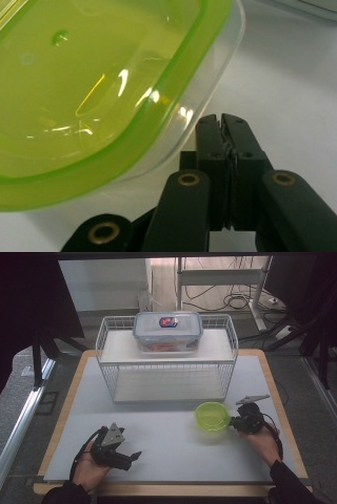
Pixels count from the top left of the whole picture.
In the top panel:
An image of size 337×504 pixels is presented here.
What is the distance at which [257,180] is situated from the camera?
0.07 metres

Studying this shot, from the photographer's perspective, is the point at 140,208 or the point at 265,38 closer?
the point at 140,208

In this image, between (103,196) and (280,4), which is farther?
(280,4)

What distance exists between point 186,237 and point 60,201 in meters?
0.08

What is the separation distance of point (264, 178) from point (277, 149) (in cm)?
5.1

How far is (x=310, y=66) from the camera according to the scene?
124 mm

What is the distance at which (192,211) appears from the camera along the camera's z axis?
0.197ft

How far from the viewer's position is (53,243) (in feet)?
0.42

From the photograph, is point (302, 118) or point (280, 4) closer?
point (302, 118)

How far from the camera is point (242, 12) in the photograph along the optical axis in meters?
0.14

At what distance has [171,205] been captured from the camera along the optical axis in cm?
6.2

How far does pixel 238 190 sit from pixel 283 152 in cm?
5.0

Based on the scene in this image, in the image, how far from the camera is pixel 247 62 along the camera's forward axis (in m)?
0.14

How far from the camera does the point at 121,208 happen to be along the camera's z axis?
0.10 meters

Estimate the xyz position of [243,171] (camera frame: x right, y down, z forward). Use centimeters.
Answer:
(2.2, 1.3, 7.5)

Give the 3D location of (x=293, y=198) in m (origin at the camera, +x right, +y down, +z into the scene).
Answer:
(0.030, 0.018, 0.061)

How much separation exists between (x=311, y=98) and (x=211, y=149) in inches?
2.69
